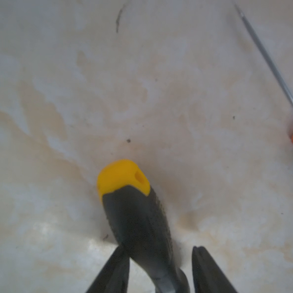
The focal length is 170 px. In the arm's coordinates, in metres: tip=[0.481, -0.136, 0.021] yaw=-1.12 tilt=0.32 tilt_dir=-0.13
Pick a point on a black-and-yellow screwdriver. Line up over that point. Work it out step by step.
Black-and-yellow screwdriver: pixel (133, 205)
Going straight down, the gripper lands at: (155, 250)
Offset right in the picture ≈ -0.012 m
Offset up in the picture ≈ 0.035 m
Picture right, in the arm's axes = (cos(yaw), sin(yaw)) = (cos(-1.12), sin(-1.12)) = (0.436, -0.900)
Picture up, in the arm's axes = (-sin(yaw), cos(yaw)) = (0.900, 0.436)
Move = offset right × picture right + offset up × picture up = -0.012 × (0.436, -0.900) + 0.035 × (0.900, 0.436) = (0.026, 0.026) m
New position = tip + move = (0.481, -0.136) + (0.026, 0.026) = (0.507, -0.110) m
Length of the move = √(0.026² + 0.026²) = 0.037 m
Lined up before moving (within 0.02 m)? 0.037 ≥ 0.02, so no
